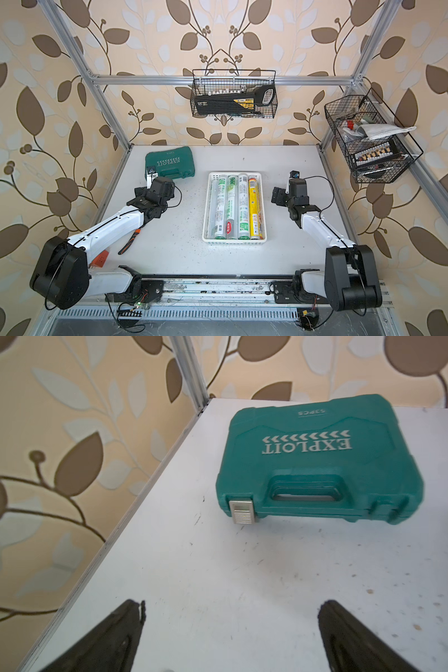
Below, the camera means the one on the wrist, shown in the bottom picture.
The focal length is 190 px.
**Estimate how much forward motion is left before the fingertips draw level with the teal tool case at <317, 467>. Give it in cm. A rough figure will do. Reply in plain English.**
The along-axis distance from the fingertips to the teal tool case at <317, 467> works out to 17 cm.

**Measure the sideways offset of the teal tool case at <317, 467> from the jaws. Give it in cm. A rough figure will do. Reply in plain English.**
Seen from the wrist camera, the teal tool case at <317, 467> is offset from the fingertips by 11 cm to the right.

